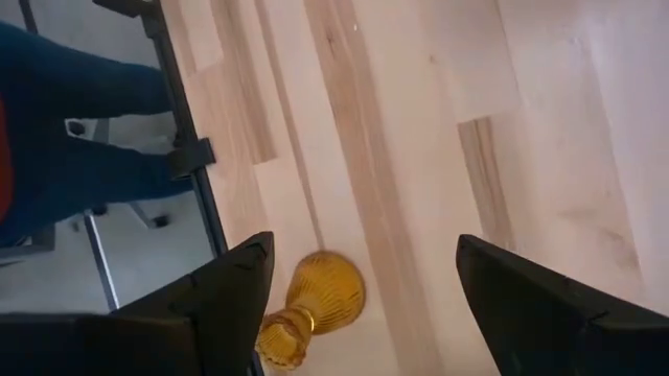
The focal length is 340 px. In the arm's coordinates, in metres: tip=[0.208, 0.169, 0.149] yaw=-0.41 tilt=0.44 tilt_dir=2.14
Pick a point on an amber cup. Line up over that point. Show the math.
Amber cup: at (313, 298)
Going straight down, the gripper lands at: (427, 191)
Gap right in the picture ≈ -0.079 m
Gap up in the picture ≈ -0.084 m
Picture right, in the arm's axes = (cos(yaw), sin(yaw)) = (cos(-0.41), sin(-0.41)) = (0.917, -0.399)
Picture up, in the arm's axes = (-sin(yaw), cos(yaw)) = (0.399, 0.917)
Move = gap right × picture right + gap up × picture up = -0.079 × (0.917, -0.399) + (-0.084) × (0.399, 0.917) = (-0.106, -0.046) m
Goal = tip + move = (0.208, 0.169) + (-0.106, -0.046) = (0.102, 0.123) m
Distance to move = √((-0.106)² + (-0.046)²) = 0.116 m
Lined up before the move (within 0.02 m)? 0.116 ≥ 0.02, so no
